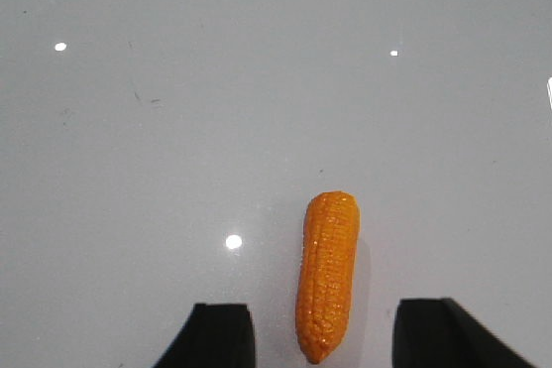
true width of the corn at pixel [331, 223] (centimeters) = 3.8
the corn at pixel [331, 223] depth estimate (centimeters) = 37.1
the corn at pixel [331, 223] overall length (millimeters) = 130
